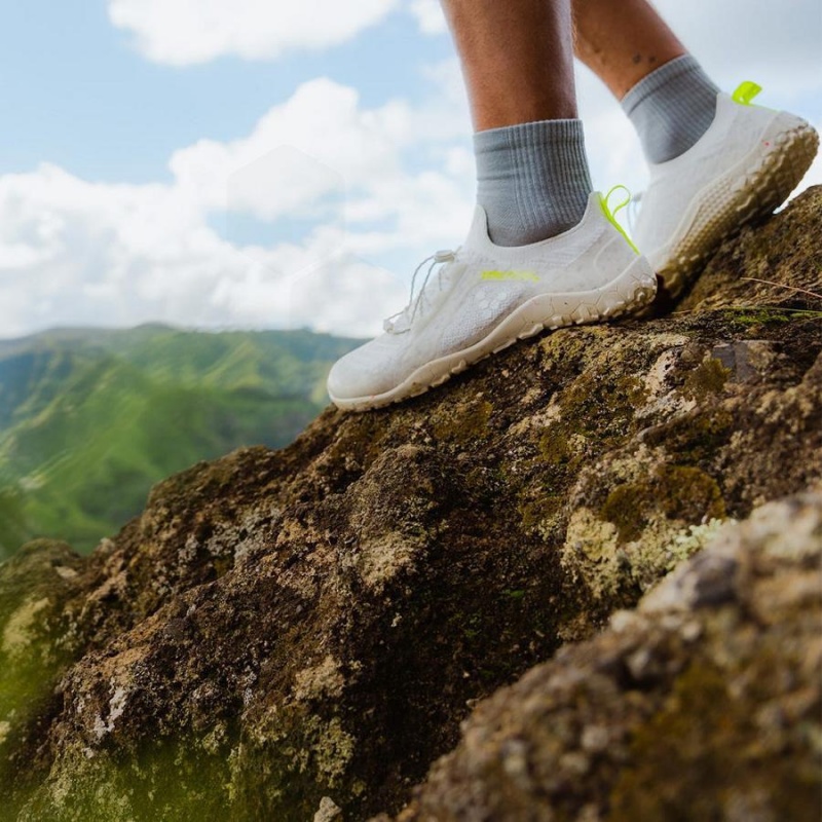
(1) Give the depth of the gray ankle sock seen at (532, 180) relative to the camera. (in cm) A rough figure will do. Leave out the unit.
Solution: 92
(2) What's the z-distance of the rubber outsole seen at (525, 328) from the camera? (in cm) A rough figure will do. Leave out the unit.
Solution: 90
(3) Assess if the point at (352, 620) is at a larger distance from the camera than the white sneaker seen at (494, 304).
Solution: No
